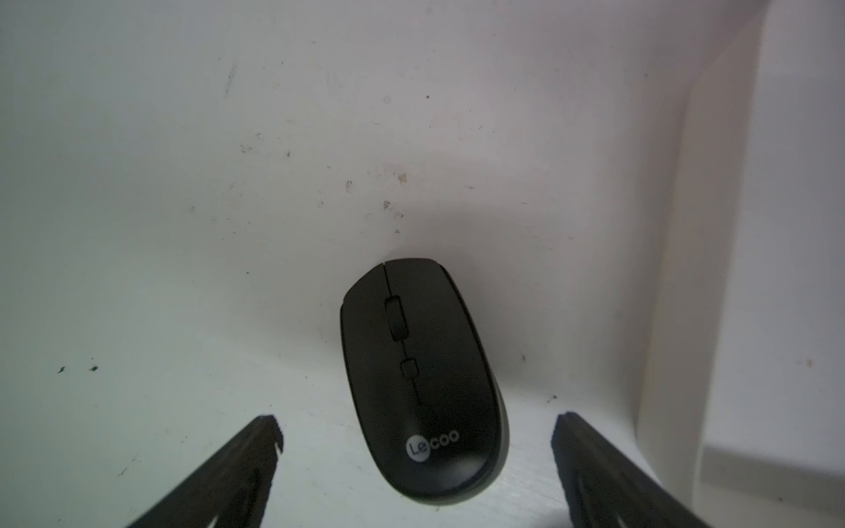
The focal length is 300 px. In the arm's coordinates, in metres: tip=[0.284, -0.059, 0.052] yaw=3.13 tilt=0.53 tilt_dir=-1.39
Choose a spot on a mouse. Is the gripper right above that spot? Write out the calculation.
Mouse: pixel (423, 383)
Spot straight below the gripper: (424, 399)
Gap right in the image ≈ -0.001 m
Gap up in the image ≈ 0.005 m
Image right, in the arm's axes = (cos(yaw), sin(yaw)) = (cos(3.13), sin(3.13)) = (-1.000, 0.012)
Image up, in the arm's axes = (-sin(yaw), cos(yaw)) = (-0.012, -1.000)
Move = gap right * image right + gap up * image up = -0.001 * (-1.000, 0.012) + 0.005 * (-0.012, -1.000) = (0.001, -0.005) m
New position = tip + move = (0.284, -0.059) + (0.001, -0.005) = (0.285, -0.064) m
Distance to move = sqrt(0.001^2 + (-0.005)^2) = 0.005 m
Lined up (within 0.02 m)? 0.005 < 0.02, so yes
